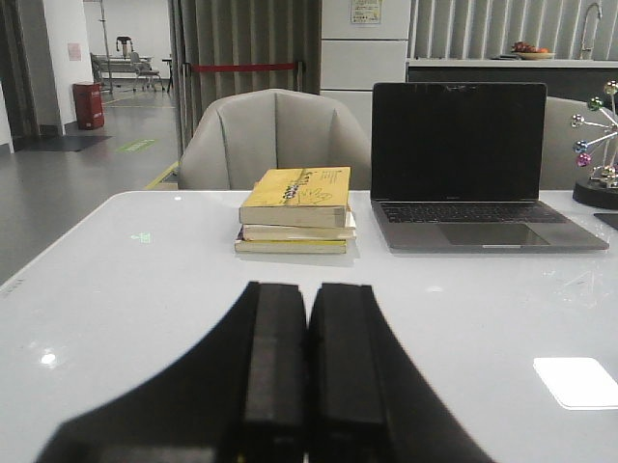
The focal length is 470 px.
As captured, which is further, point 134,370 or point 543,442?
point 134,370

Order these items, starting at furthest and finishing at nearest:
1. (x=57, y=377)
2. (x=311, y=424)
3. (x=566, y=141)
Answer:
(x=566, y=141), (x=57, y=377), (x=311, y=424)

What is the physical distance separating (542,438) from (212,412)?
14.15 inches

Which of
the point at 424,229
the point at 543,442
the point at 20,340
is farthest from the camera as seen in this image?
the point at 424,229

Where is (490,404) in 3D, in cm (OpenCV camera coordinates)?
(14.3, 15.5, 37.9)

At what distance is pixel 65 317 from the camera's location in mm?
500

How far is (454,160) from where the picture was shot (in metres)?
0.836

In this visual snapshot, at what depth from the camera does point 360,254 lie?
2.132 ft

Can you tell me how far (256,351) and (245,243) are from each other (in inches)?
22.19

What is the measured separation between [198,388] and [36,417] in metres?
0.374

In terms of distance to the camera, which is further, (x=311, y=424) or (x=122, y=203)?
(x=122, y=203)

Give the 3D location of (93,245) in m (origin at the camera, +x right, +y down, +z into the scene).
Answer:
(-0.307, 0.050, 0.676)

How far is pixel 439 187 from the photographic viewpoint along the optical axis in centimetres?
84.4

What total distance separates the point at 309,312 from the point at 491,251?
0.971 feet

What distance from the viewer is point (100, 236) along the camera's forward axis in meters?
0.705

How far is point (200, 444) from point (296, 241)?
587 mm

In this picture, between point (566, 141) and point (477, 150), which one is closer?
point (477, 150)

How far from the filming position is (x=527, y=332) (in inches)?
18.71

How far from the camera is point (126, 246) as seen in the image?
673 millimetres

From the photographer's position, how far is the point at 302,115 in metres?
1.203

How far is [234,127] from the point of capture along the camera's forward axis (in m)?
1.159

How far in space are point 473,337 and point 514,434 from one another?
12.3cm

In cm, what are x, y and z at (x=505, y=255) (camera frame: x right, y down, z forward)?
(26.7, 6.2, 64.9)
